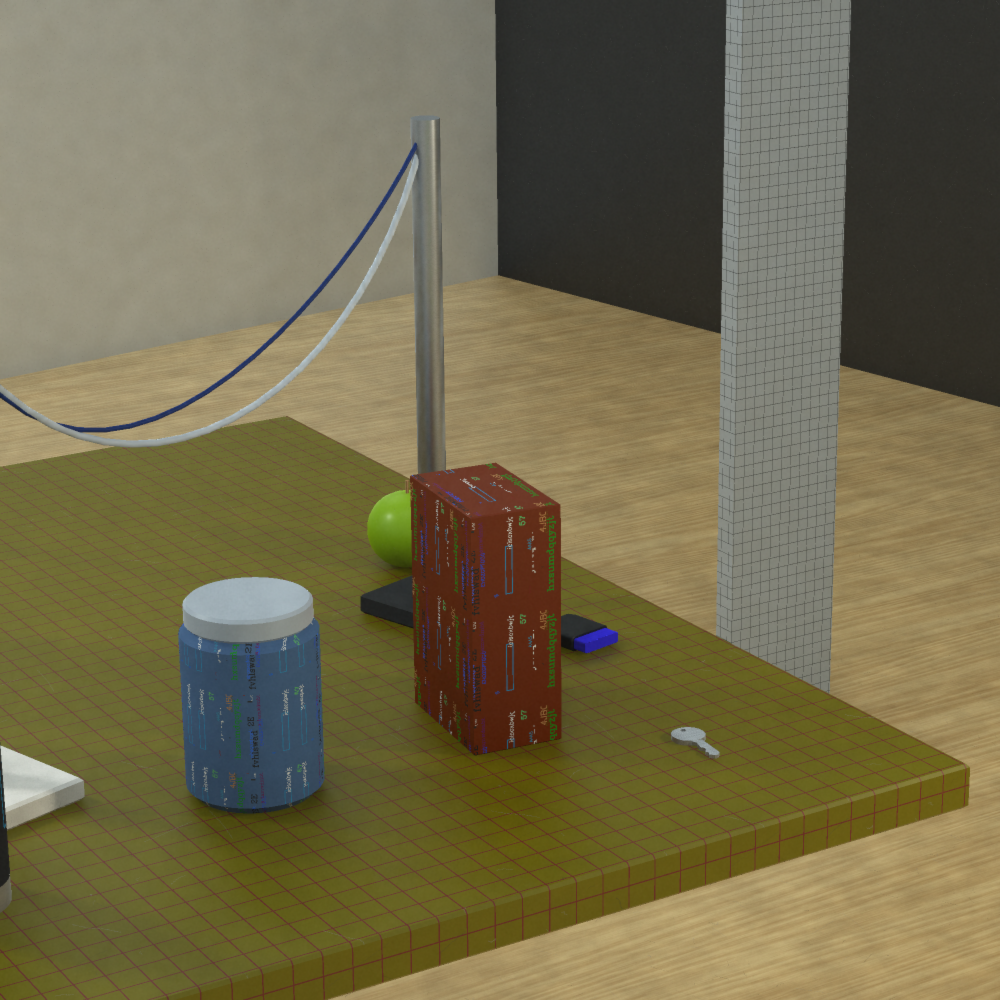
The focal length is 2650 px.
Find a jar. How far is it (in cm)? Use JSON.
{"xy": [251, 695], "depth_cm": 156.4}
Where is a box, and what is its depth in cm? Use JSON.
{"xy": [487, 606], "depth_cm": 164.4}
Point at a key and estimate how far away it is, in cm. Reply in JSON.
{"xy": [694, 739], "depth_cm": 168.4}
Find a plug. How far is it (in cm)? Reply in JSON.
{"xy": [585, 634], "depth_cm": 184.4}
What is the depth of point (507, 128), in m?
5.576
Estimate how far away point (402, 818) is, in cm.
158.6
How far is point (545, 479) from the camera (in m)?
4.337
